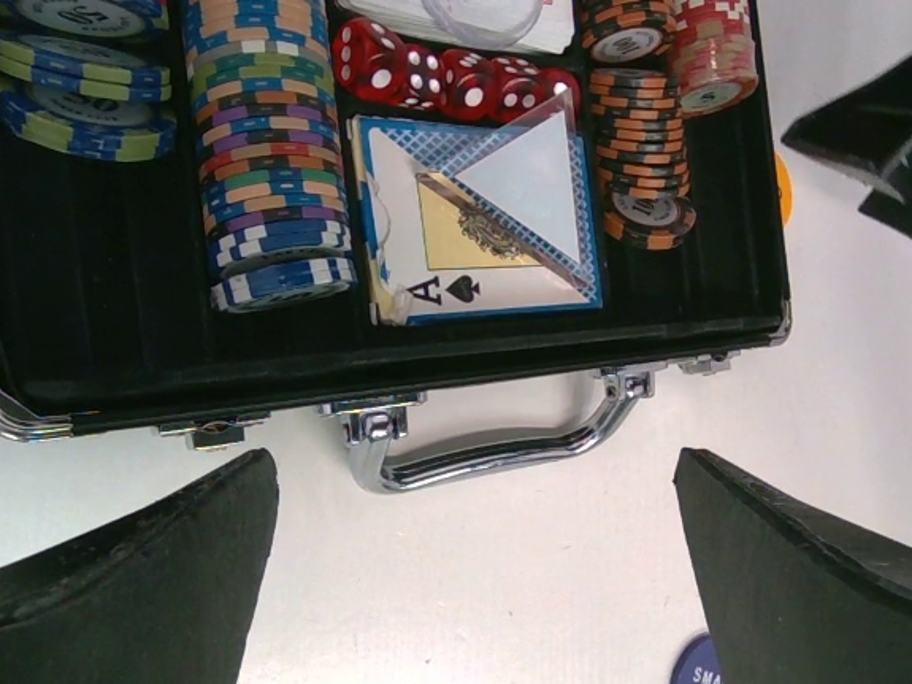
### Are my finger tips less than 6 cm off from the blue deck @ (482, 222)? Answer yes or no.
no

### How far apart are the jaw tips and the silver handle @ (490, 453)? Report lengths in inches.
around 4.2 in

